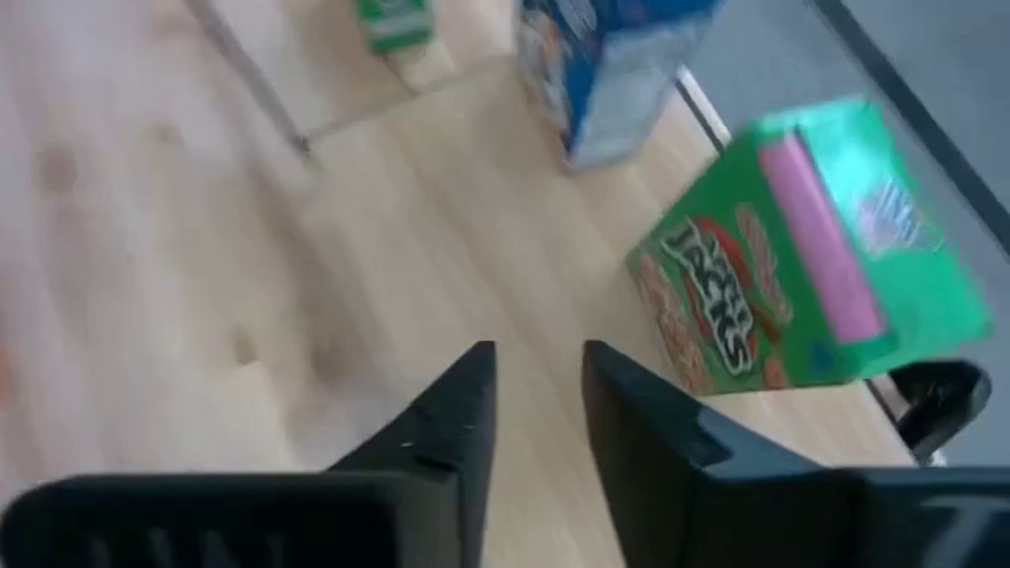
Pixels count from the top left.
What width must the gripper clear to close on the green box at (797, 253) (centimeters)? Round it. 7 cm
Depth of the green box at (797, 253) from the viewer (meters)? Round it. 0.13 m
